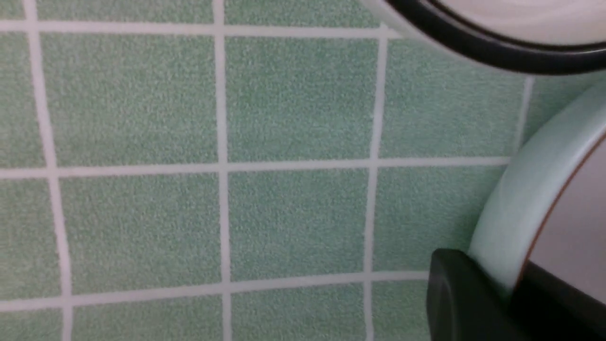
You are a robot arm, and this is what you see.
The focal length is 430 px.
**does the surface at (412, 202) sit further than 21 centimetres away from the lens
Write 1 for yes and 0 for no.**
0

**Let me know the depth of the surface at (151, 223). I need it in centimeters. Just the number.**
13.2

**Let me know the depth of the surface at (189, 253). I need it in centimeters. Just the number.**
13.7

